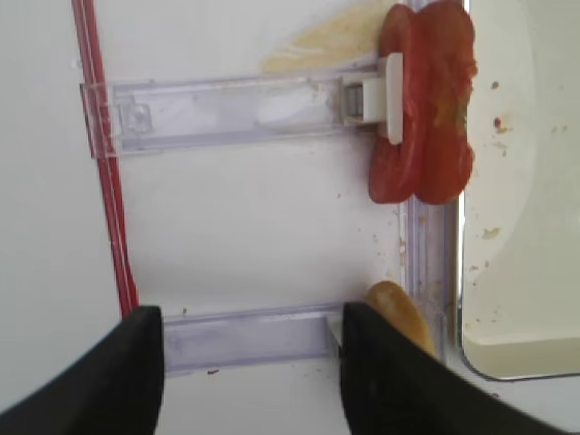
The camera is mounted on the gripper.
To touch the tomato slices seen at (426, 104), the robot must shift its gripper 8 cm right, 4 cm up and 13 cm forward.
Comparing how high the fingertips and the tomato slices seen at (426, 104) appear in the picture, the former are lower.
